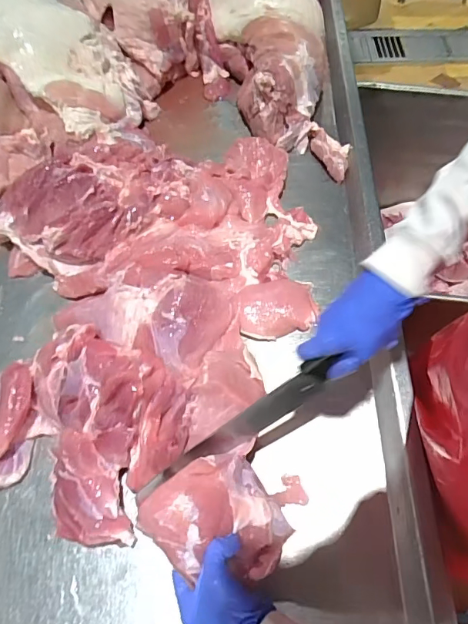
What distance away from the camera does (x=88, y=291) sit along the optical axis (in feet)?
2.299

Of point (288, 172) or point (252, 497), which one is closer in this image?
point (252, 497)

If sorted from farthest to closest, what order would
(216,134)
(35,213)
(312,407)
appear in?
(216,134) > (35,213) > (312,407)

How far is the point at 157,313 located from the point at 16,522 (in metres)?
0.303

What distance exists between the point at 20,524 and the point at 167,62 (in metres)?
0.880

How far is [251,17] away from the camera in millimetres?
859

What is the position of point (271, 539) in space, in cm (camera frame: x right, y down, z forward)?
(4.1, 23.8, 46.0)

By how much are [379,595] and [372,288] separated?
360mm

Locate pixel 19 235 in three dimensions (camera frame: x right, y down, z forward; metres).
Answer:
(-0.337, -0.123, 0.739)

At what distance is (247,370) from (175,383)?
0.300 ft

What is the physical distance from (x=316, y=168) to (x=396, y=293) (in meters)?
0.505

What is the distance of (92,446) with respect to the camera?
55.2 cm

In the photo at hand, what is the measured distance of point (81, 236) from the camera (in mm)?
680

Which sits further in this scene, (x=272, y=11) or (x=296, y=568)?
(x=272, y=11)

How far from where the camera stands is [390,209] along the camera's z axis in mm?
1473

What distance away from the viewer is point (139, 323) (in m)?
0.612

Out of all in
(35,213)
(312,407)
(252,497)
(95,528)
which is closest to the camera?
(252,497)

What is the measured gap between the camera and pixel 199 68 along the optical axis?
3.154 ft

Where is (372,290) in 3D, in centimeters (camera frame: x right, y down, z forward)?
(13.4, -2.0, 41.1)

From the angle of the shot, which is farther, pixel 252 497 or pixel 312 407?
pixel 312 407

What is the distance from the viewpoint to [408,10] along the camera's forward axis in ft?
7.552

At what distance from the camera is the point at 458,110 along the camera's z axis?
1131mm

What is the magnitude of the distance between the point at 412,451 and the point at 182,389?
1.006ft
